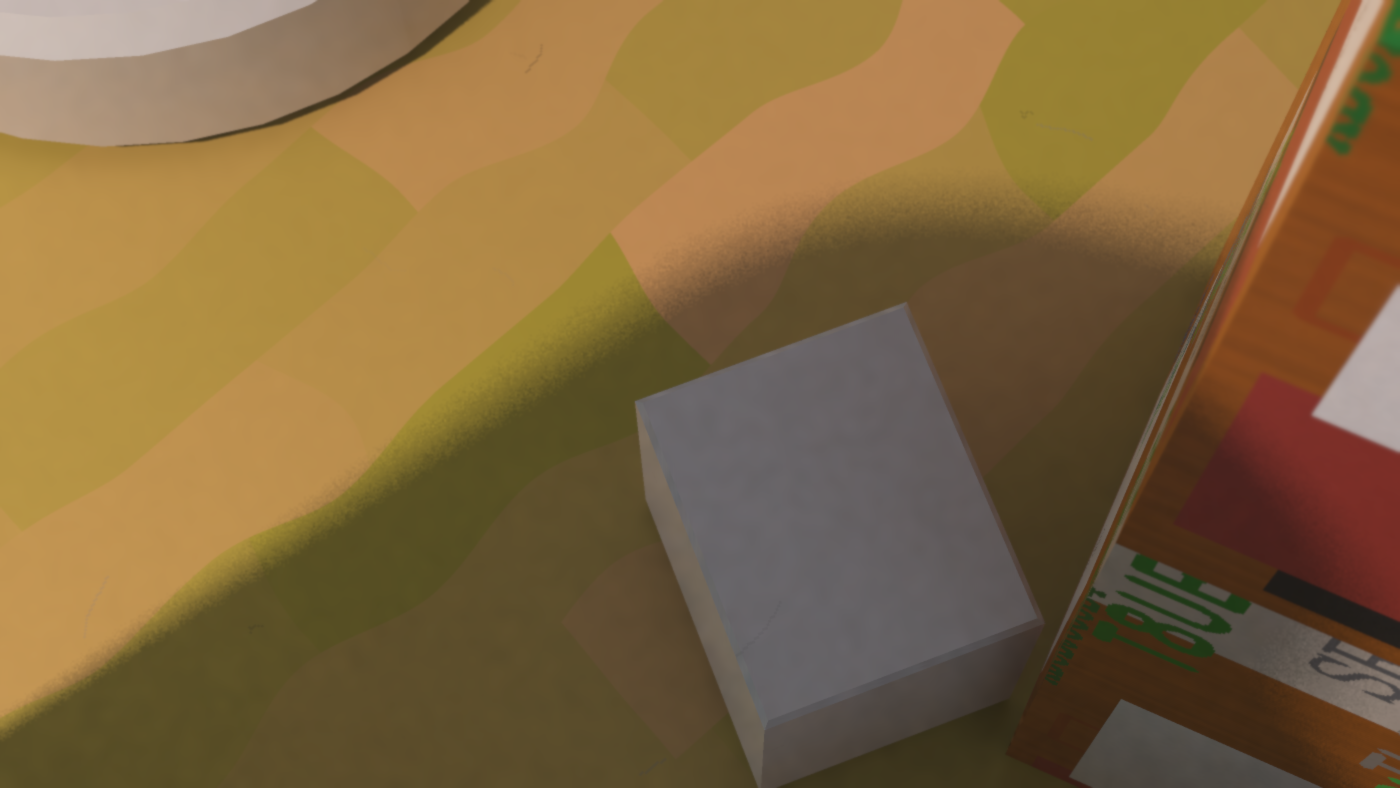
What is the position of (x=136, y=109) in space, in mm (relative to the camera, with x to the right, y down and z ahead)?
(-73, -37, 355)

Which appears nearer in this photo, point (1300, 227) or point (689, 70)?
point (1300, 227)

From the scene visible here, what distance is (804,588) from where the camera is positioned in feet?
1.00

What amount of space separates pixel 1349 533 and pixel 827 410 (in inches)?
4.09

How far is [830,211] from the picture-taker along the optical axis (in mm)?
366

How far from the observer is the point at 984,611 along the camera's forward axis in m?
0.30

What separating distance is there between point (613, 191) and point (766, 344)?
3.0 cm

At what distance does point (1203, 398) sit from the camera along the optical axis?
203 millimetres

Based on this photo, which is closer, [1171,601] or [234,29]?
[1171,601]

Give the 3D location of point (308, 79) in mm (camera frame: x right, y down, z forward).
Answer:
(-52, -41, 360)

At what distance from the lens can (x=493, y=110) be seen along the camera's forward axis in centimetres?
37.1

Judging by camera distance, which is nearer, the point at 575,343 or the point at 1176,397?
the point at 1176,397

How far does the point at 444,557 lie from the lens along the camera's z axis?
0.35 meters

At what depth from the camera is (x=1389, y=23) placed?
0.14 meters

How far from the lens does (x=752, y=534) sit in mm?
308

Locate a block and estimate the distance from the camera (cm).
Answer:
[835,546], 30.7 cm

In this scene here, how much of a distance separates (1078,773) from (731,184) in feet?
0.30

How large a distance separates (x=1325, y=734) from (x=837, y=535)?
0.204 feet
